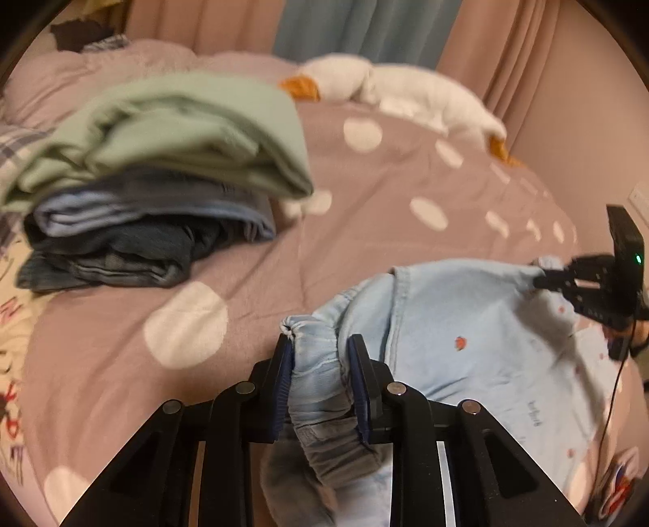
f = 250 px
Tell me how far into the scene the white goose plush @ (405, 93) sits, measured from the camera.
0.51 m or so.
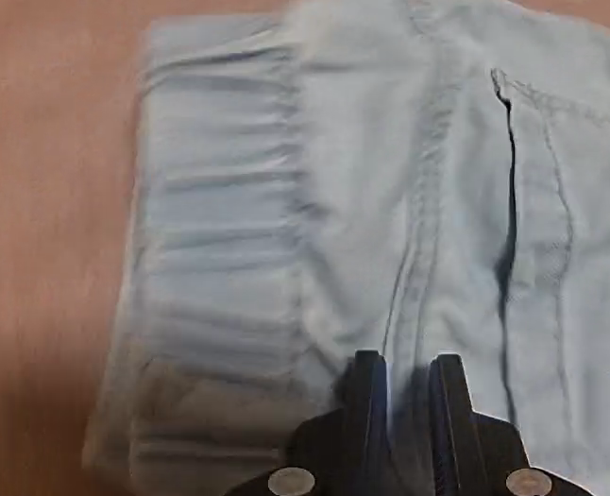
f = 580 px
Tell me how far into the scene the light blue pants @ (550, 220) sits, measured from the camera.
0.14 m or so.
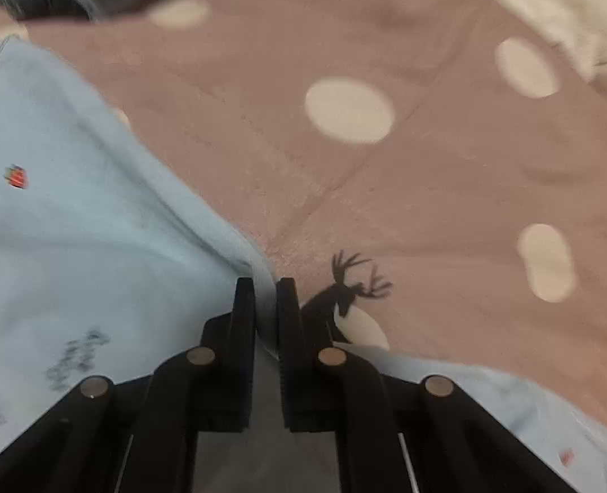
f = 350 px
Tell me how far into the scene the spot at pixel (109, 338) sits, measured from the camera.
0.14 m or so.
